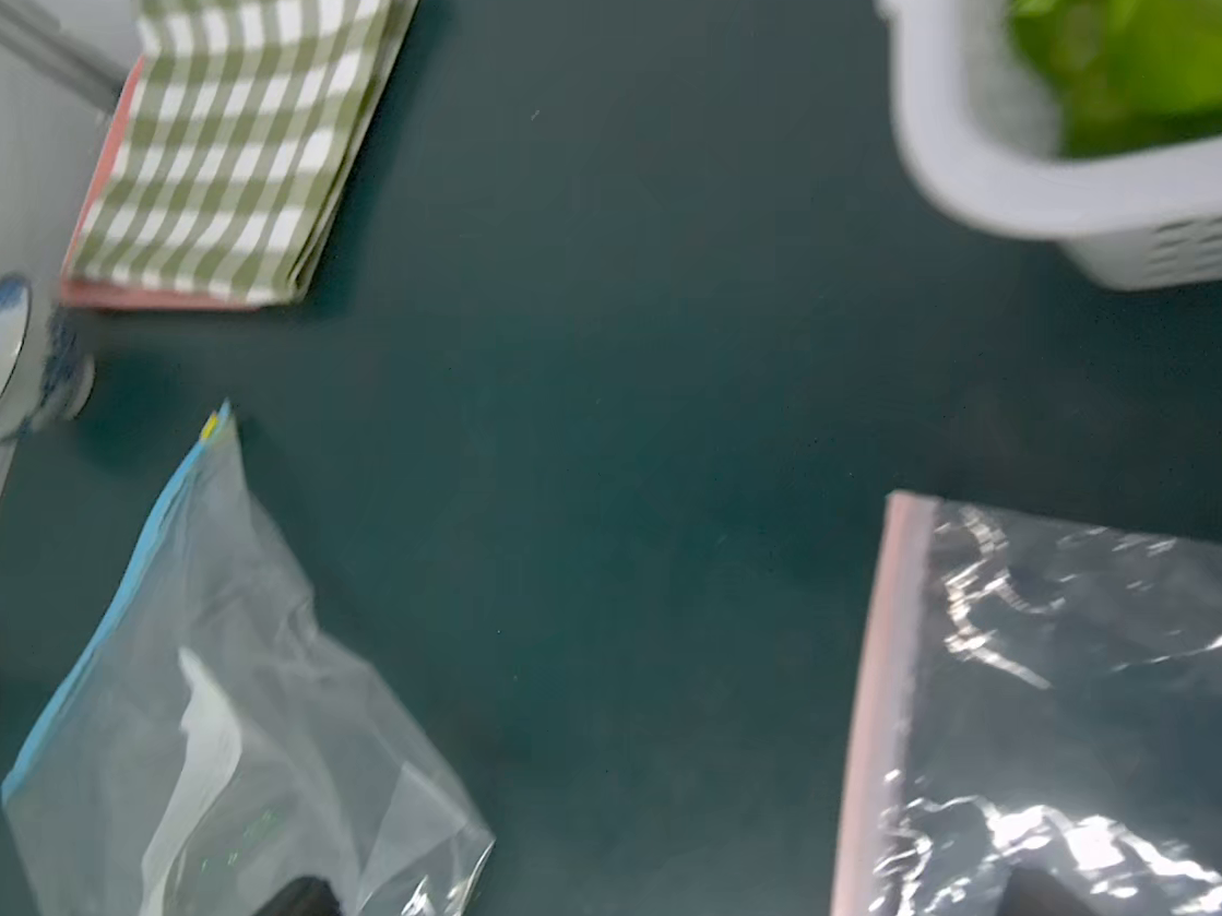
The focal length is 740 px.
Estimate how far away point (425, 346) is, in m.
0.391
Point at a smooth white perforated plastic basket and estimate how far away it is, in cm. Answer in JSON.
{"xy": [1185, 200], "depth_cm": 14.1}
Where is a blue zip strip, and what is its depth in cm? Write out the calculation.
Pixel: (216, 431)
Edge pixels: (1, 786), (231, 409)
Size in the image = sqrt((231 - 1)^2 + (786 - 409)^2) = 442 px
True size: about 28.4 cm
Depth = focal length * true size / size in the image = 740 * 28.4 / 442 = 47.5 cm
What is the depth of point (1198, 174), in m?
0.141
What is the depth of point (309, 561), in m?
0.389
